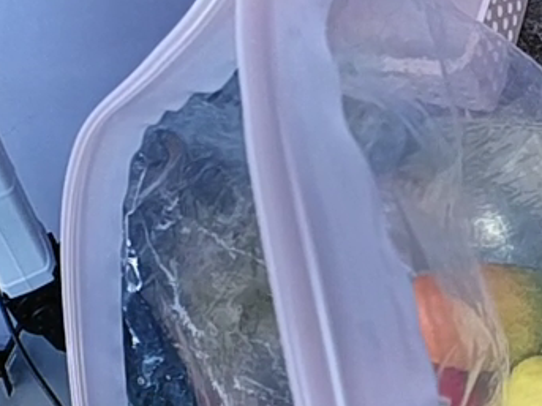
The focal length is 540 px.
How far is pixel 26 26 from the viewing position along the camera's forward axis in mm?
561

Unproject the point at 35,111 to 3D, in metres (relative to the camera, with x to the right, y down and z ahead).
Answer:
(-0.289, -0.111, 0.617)

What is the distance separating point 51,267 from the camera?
0.448m

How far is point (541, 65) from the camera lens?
1.202 feet

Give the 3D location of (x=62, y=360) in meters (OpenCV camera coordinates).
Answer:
(-0.267, 0.196, 0.633)

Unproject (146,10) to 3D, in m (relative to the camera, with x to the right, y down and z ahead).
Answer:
(-0.158, -0.236, 0.631)

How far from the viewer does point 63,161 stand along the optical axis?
0.670 metres

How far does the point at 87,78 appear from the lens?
0.634m

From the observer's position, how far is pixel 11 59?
570mm

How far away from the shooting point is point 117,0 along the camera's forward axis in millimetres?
606

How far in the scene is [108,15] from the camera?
23.97 inches

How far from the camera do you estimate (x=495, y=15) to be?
339 millimetres

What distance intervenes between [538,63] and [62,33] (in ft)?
1.672
